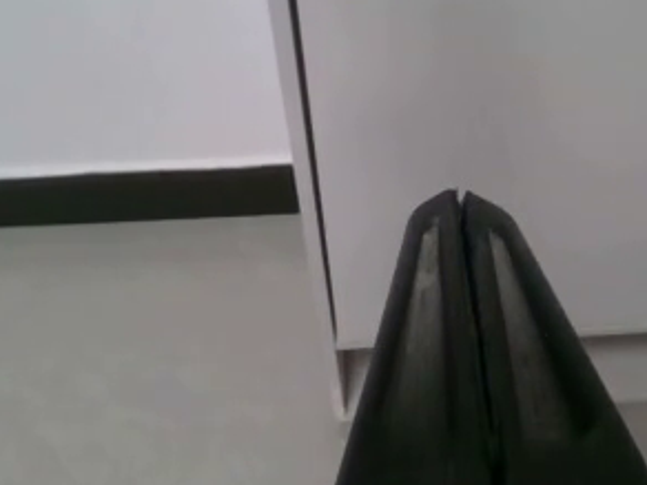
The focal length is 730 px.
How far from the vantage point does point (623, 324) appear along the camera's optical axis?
419 mm

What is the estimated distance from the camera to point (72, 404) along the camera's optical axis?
0.546 metres

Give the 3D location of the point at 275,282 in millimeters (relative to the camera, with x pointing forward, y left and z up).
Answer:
(590, 38, -32)

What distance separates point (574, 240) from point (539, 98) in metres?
0.098

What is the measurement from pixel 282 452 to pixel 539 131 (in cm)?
31.1

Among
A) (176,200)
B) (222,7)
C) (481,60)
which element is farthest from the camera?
(176,200)

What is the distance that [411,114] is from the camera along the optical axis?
0.292 metres

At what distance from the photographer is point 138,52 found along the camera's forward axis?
520mm

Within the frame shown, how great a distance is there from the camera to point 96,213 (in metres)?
0.624

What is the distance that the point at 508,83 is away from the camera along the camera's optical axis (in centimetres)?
28.1

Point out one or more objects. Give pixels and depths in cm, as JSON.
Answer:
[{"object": "floor", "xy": [29, 439], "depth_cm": 53.3}]

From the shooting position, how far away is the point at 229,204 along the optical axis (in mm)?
618

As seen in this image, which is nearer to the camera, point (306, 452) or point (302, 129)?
point (302, 129)

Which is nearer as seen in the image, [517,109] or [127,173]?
[517,109]

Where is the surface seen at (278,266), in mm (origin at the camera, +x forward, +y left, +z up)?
(598, 37, -20)

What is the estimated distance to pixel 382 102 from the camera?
0.287 m

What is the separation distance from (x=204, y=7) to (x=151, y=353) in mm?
256

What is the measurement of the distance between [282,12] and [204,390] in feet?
1.152
